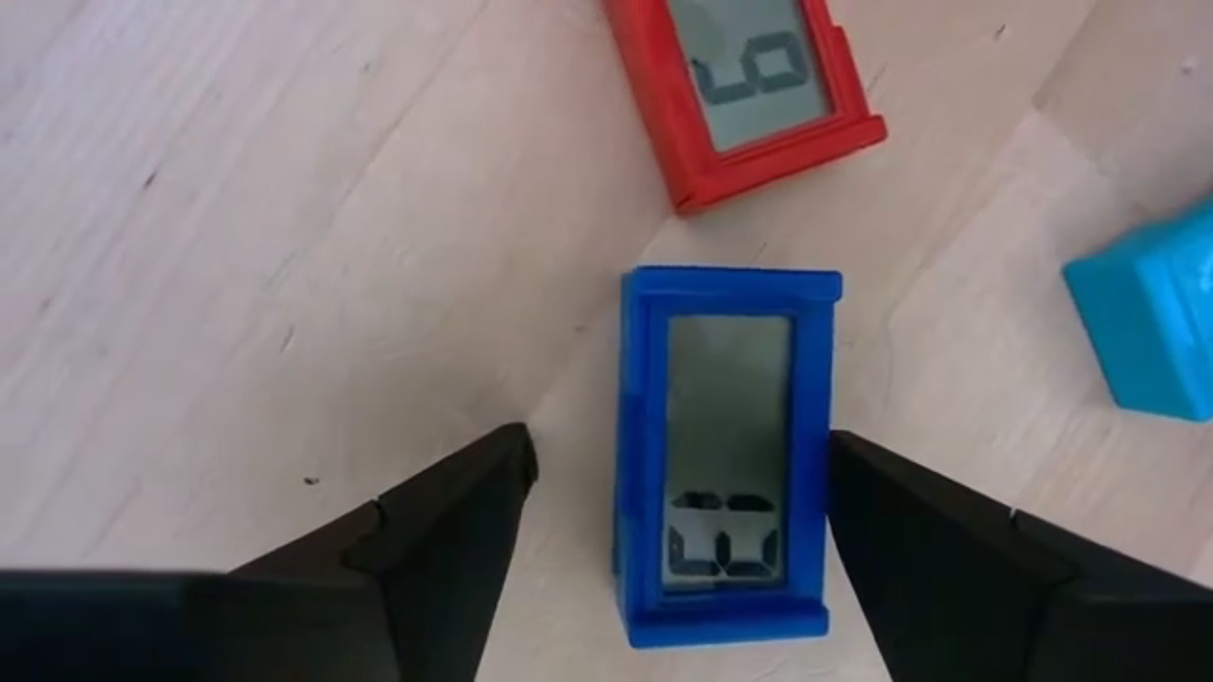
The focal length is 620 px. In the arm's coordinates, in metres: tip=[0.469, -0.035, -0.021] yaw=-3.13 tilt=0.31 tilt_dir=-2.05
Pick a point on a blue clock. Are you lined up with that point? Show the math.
Blue clock: at (726, 351)
Where the gripper would land: (669, 454)
Offset right in the image ≈ 0.004 m
Offset up in the image ≈ 0.020 m
Image right, in the arm's axes = (cos(yaw), sin(yaw)) = (cos(-3.13), sin(-3.13)) = (-1.000, -0.012)
Image up, in the arm's axes = (-sin(yaw), cos(yaw)) = (0.012, -1.000)
Move = offset right × image right + offset up × image up = 0.004 × (-1.000, -0.012) + 0.020 × (0.012, -1.000) = (-0.004, -0.020) m
Target = tip + move = (0.469, -0.035) + (-0.004, -0.020) = (0.465, -0.055) m
Distance to move = √((-0.004)² + (-0.020)²) = 0.02040 m
Lined up (within 0.02 m)? 0.02040 ≥ 0.02, so no
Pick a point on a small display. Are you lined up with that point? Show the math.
Small display: at (743, 36)
Where the gripper would land: (669, 454)
Offset right in the image ≈ 0.008 m
Offset up in the image ≈ 0.066 m
Image right, in the arm's axes = (cos(yaw), sin(yaw)) = (cos(-3.13), sin(-3.13)) = (-1.000, -0.012)
Image up, in the arm's axes = (-sin(yaw), cos(yaw)) = (0.012, -1.000)
Move = offset right × image right + offset up × image up = 0.008 × (-1.000, -0.012) + 0.066 × (0.012, -1.000) = (-0.007, -0.066) m
Target = tip + move = (0.469, -0.035) + (-0.007, -0.066) = (0.462, -0.101) m
Distance to move = √((-0.007)² + (-0.066)²) = 0.066 m
Lined up (within 0.02 m)? 0.066 ≥ 0.02, so no
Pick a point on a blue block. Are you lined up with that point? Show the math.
Blue block: at (1143, 283)
Where the gripper would land: (669, 454)
Offset right in the image ≈ 0.075 m
Offset up in the image ≈ 0.030 m
Image right, in the arm's axes = (cos(yaw), sin(yaw)) = (cos(-3.13), sin(-3.13)) = (-1.000, -0.012)
Image up, in the arm's axes = (-sin(yaw), cos(yaw)) = (0.012, -1.000)
Move = offset right × image right + offset up × image up = 0.075 × (-1.000, -0.012) + 0.030 × (0.012, -1.000) = (-0.075, -0.031) m
Target = tip + move = (0.469, -0.035) + (-0.075, -0.031) = (0.394, -0.066) m
Distance to move = √((-0.075)² + (-0.031)²) = 0.081 m
Lined up (within 0.02 m)? 0.081 ≥ 0.02, so no
